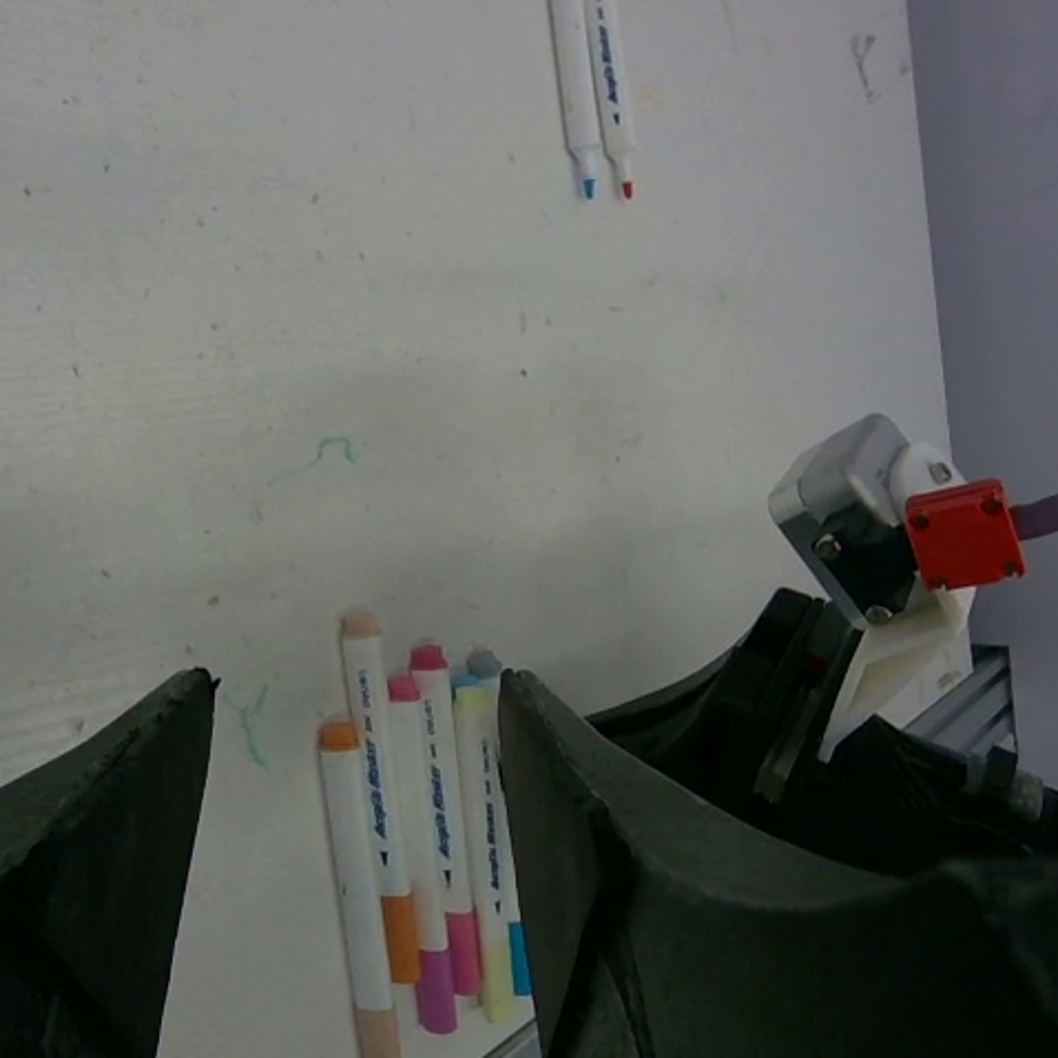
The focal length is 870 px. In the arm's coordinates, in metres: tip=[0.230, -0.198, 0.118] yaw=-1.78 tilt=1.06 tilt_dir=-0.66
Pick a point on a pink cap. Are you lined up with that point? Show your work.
Pink cap: pixel (461, 924)
Going straight down, the gripper lands at: (126, 647)
Gap right in the image ≈ 0.118 m
Gap up in the image ≈ -0.100 m
Image right, in the arm's axes = (cos(yaw), sin(yaw)) = (cos(-1.78), sin(-1.78)) = (-0.208, -0.978)
Image up, in the arm's axes = (-sin(yaw), cos(yaw)) = (0.978, -0.208)
Move = gap right × image right + gap up × image up = 0.118 × (-0.208, -0.978) + (-0.100) × (0.978, -0.208) = (-0.122, -0.095) m
Target = tip + move = (0.230, -0.198) + (-0.122, -0.095) = (0.108, -0.293) m
Length of the move = √((-0.122)² + (-0.095)²) = 0.155 m
Lined up (within 0.02 m)? 0.155 ≥ 0.02, so no
